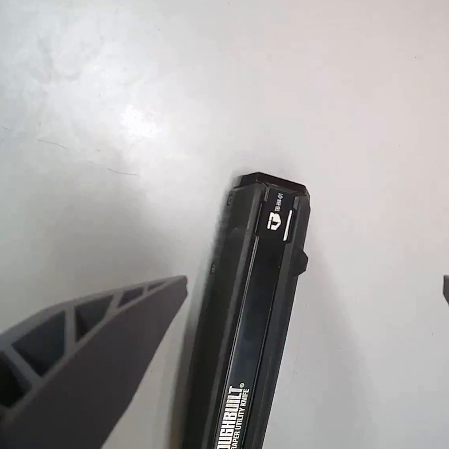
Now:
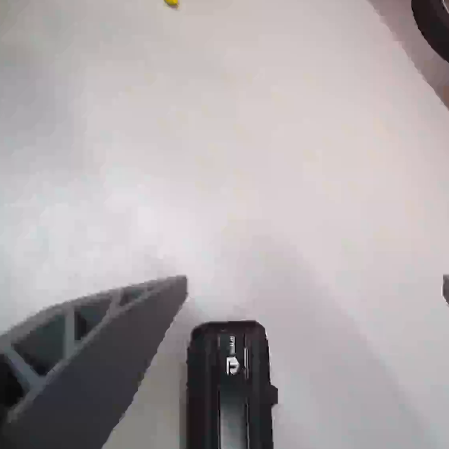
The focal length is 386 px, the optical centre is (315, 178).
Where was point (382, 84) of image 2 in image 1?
out of view
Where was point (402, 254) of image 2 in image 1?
[442, 172]
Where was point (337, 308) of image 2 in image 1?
[372, 203]
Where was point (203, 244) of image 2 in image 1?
[263, 97]
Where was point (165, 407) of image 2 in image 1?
[188, 251]
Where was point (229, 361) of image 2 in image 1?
[272, 217]
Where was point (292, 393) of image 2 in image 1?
[312, 270]
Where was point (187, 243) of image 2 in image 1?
[248, 90]
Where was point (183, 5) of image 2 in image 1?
out of view
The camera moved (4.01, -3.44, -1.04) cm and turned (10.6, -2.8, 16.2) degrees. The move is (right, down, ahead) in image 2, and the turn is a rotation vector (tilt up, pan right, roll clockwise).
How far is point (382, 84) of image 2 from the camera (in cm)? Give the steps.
In image 1: out of view, so can't triangulate
Depth ≈ 30.9 cm
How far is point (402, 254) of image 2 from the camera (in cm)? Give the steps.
In image 1: (442, 172)
Lens distortion: small
With the camera's turn undone = (442, 172) rotated by (-10.6, 2.8, -16.2) degrees = (467, 205)
Shift in x = 467 - 402 = 65 px
Pixels from centre = 467 - 315 = 152 px
Depth = (focal length · move right - pixels from centre · move ahead) / shift = (386 · 4.01 - 152 · (-1.04)) / 65 = (1547.86 - (-158.08)) / 65 = 1705.94 / 65 = 26.2 cm
